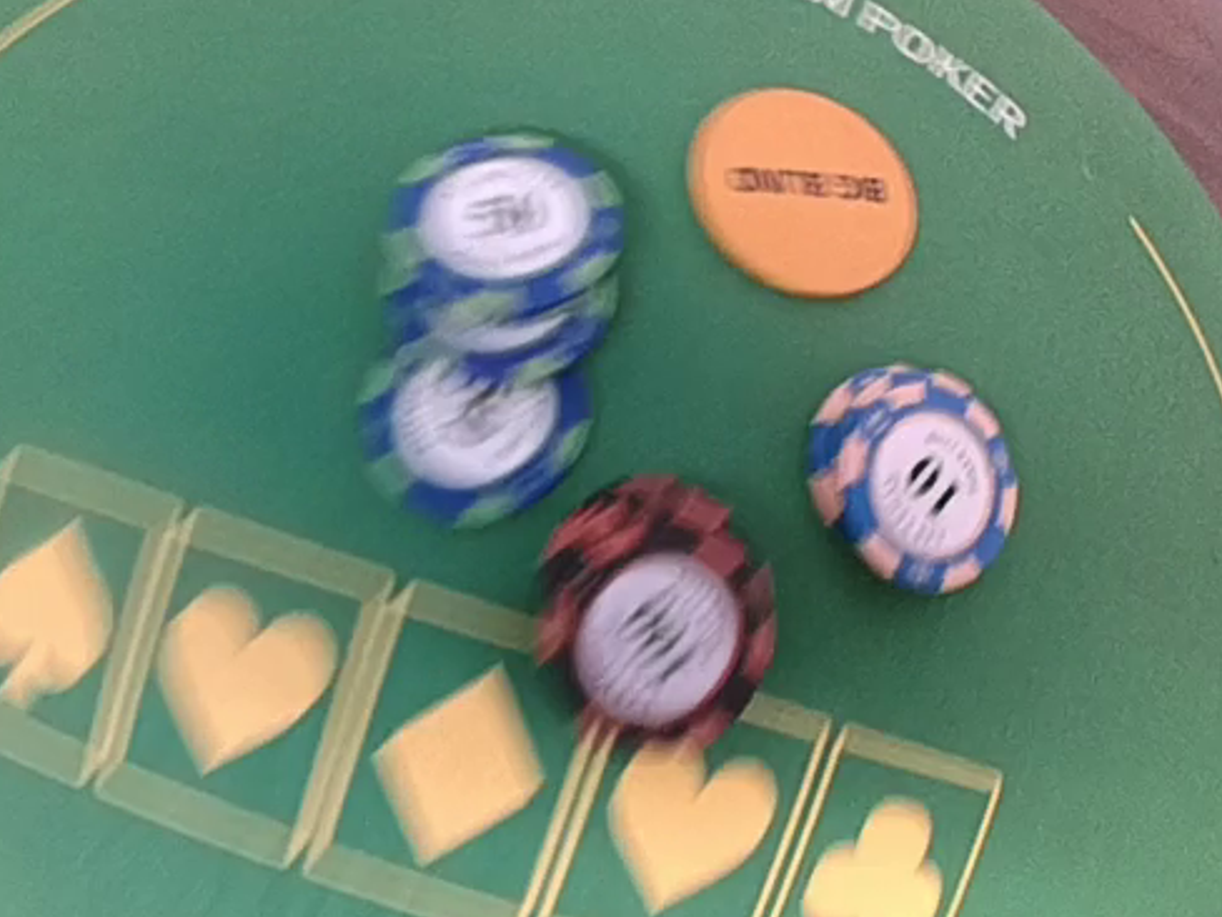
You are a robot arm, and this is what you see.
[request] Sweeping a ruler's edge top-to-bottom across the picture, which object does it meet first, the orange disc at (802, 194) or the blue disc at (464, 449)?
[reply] The orange disc.
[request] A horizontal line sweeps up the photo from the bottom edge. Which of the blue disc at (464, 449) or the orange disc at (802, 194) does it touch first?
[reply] The blue disc.
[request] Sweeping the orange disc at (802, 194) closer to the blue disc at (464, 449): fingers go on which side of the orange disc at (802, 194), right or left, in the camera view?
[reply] Right.
